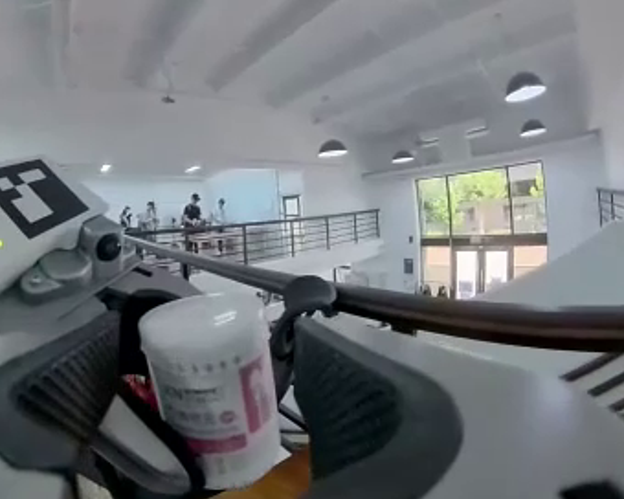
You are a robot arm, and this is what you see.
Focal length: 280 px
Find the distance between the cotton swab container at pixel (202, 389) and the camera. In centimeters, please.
About 9.9 centimeters
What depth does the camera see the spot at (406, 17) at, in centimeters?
About 321.9 centimeters
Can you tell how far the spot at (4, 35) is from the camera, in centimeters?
About 119.5 centimeters
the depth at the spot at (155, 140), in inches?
About 156.5 inches
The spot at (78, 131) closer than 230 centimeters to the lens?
Nope
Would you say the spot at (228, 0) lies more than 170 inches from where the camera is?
Nope
